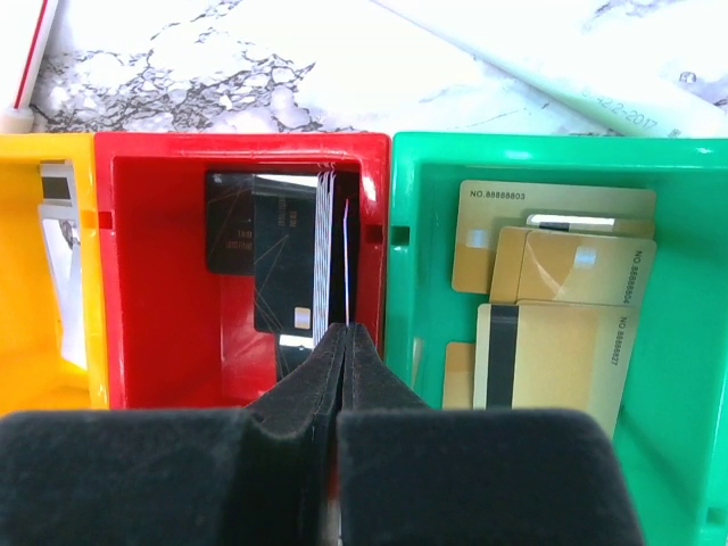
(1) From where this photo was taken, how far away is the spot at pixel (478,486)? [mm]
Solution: Approx. 30 mm
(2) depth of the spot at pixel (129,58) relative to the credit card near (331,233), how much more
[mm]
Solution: Approx. 66 mm
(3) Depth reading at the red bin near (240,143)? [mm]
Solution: Approx. 163 mm
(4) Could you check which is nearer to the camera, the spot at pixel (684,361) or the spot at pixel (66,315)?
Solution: The spot at pixel (684,361)
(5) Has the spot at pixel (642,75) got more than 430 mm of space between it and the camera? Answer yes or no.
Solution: No
